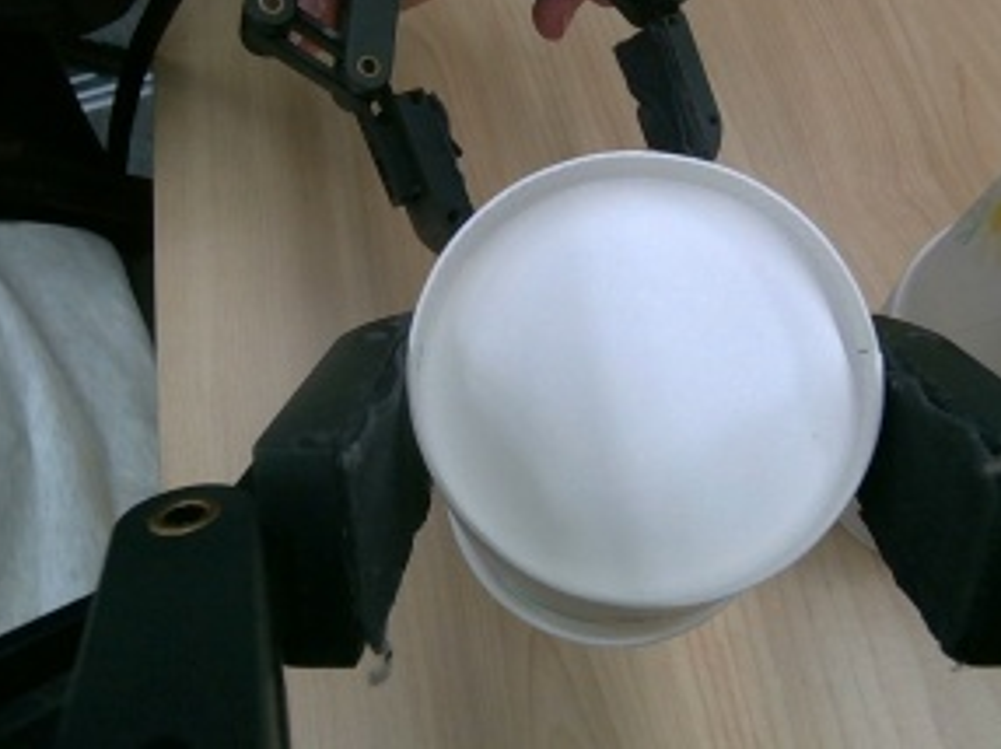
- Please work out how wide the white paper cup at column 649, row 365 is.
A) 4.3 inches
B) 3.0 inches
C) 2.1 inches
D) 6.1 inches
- C
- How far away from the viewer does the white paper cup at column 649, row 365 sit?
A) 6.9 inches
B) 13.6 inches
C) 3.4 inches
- C
